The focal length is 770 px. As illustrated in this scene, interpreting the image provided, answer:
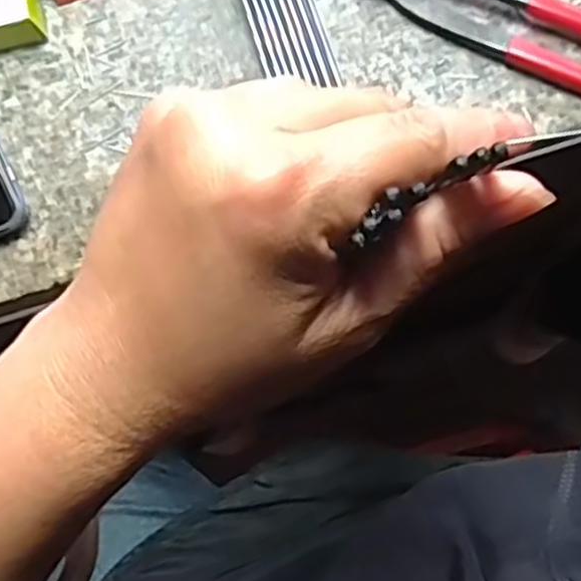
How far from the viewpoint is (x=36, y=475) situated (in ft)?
0.62

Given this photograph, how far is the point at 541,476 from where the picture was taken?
0.41 m

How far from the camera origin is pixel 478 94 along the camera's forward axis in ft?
1.25

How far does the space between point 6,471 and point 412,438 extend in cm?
111.5

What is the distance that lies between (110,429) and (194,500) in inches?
13.92

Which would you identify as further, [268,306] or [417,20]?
[417,20]

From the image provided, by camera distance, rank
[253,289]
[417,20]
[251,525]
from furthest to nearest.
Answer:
[251,525]
[417,20]
[253,289]

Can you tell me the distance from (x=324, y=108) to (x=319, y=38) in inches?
9.16

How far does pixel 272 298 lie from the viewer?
16.1 centimetres

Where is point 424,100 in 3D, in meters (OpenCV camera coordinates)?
(0.068, -0.095, 0.385)

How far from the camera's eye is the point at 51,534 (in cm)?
19.6

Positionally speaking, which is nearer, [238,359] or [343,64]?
[238,359]

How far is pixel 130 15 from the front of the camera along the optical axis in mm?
412

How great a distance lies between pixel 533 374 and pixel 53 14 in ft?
2.73

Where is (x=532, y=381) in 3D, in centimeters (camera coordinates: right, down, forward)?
(34.4, 13.0, 105.7)

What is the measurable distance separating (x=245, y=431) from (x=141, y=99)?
25.78 inches

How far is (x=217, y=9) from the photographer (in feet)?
1.34

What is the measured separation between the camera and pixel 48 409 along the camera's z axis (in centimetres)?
18.8

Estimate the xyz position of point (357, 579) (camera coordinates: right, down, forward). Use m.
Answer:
(0.029, 0.122, 0.317)

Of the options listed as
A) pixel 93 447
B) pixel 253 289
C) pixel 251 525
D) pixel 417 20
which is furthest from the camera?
pixel 251 525

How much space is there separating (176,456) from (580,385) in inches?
26.44

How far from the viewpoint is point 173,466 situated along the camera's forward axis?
545 millimetres

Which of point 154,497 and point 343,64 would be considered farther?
point 154,497
